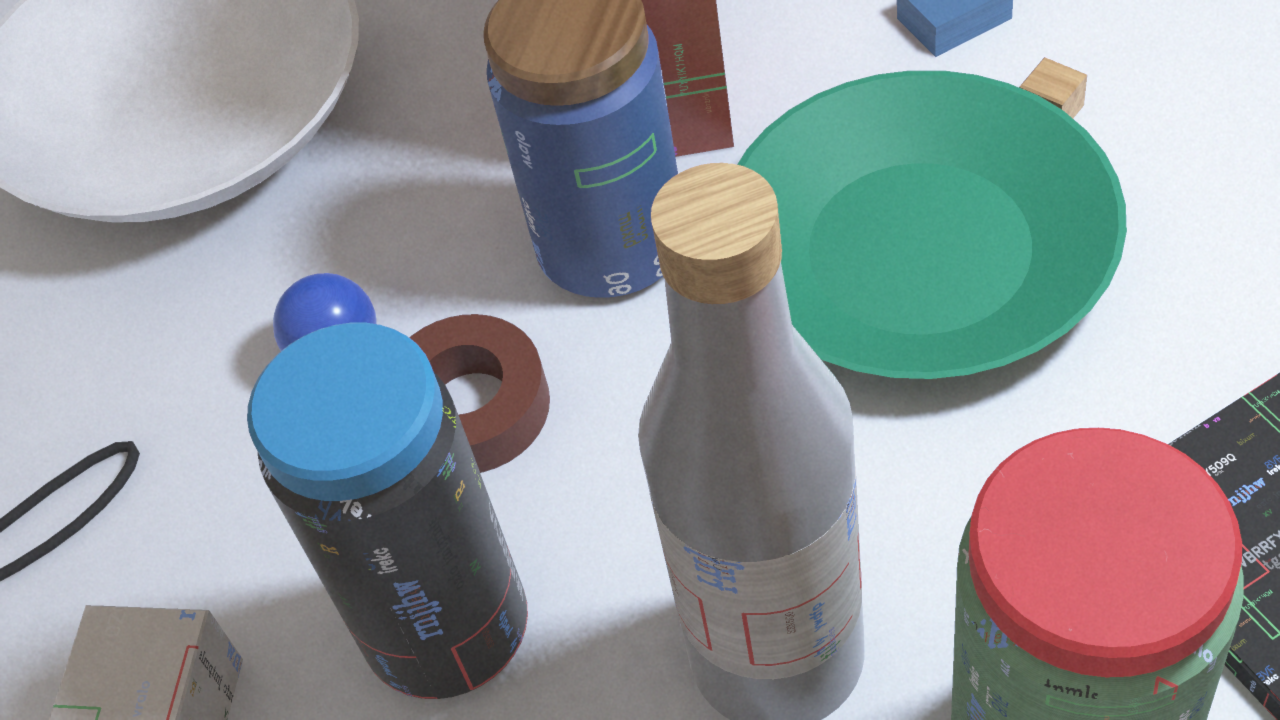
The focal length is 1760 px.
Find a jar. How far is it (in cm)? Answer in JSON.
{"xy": [389, 507], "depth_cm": 50.5}
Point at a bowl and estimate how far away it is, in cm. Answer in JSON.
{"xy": [163, 99], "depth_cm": 79.4}
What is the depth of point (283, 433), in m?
0.50
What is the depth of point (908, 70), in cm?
72.0
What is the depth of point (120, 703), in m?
0.58
